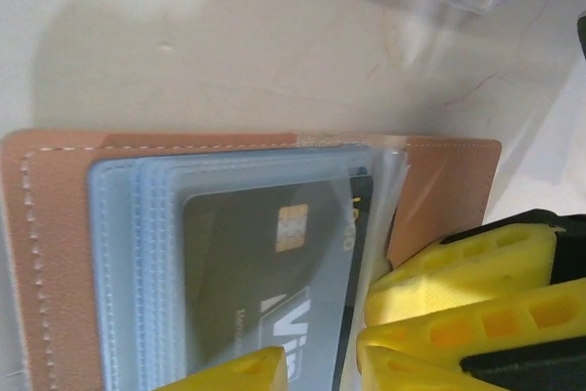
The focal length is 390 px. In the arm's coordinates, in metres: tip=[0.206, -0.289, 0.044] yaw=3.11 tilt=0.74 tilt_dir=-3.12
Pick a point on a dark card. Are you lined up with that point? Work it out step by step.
Dark card: pixel (248, 280)
Where the gripper would land if it went straight down: (291, 339)
Error right in the picture: about -0.011 m
Error up in the picture: about 0.023 m
Picture right, in the arm's axes = (cos(yaw), sin(yaw)) = (cos(3.11), sin(3.11)) = (-1.000, 0.032)
Picture up, in the arm's axes = (-sin(yaw), cos(yaw)) = (-0.032, -1.000)
Move = error right * picture right + error up * picture up = -0.011 * (-1.000, 0.032) + 0.023 * (-0.032, -1.000) = (0.010, -0.023) m
New position = tip + move = (0.206, -0.289) + (0.010, -0.023) = (0.216, -0.312) m
Length of the move = sqrt(0.010^2 + (-0.023)^2) = 0.025 m
Lined up (within 0.02 m)? 0.025 >= 0.02, so no
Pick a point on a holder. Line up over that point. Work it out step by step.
Holder: pixel (50, 280)
Where the gripper would land if it went straight down: (291, 339)
Error right in the picture: about -0.045 m
Error up in the picture: about 0.033 m
Picture right, in the arm's axes = (cos(yaw), sin(yaw)) = (cos(3.11), sin(3.11)) = (-1.000, 0.032)
Picture up, in the arm's axes = (-sin(yaw), cos(yaw)) = (-0.032, -1.000)
Move = error right * picture right + error up * picture up = -0.045 * (-1.000, 0.032) + 0.033 * (-0.032, -1.000) = (0.044, -0.034) m
New position = tip + move = (0.206, -0.289) + (0.044, -0.034) = (0.250, -0.323) m
Length of the move = sqrt(0.044^2 + (-0.034)^2) = 0.056 m
Lined up before moving (within 0.02 m)? 0.056 >= 0.02, so no
